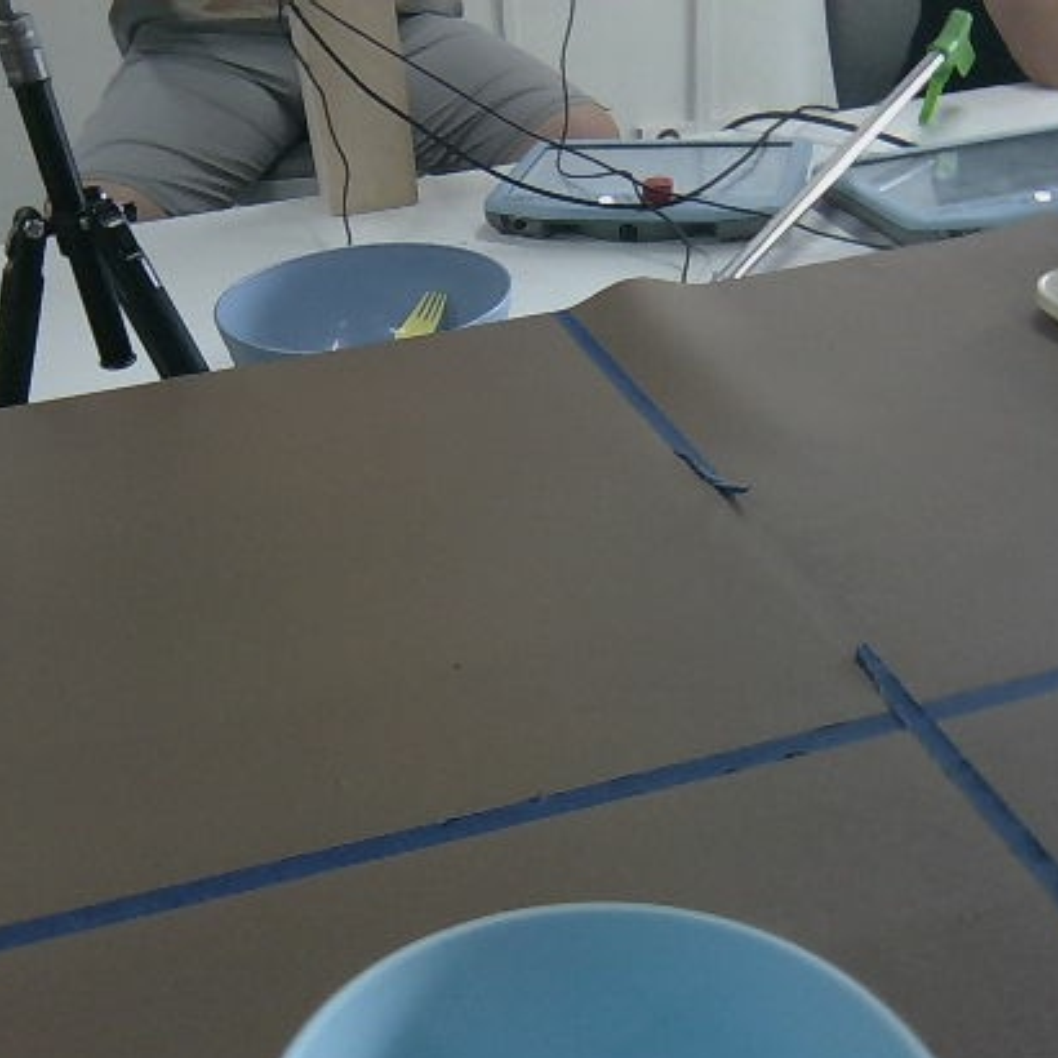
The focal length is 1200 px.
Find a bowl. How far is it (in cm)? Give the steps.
Pixel: (334, 298)
Opposite edges: (218, 320), (505, 269)
Size in the image = √((505 − 218)² + (320 − 269)²) = 291 px
True size ≈ 19.3 cm
Depth = focal length × true size ÷ size in the image = 1200 × 19.3 ÷ 291 = 79.6 cm
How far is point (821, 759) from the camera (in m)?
0.397
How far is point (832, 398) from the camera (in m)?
0.605
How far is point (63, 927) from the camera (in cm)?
36.1
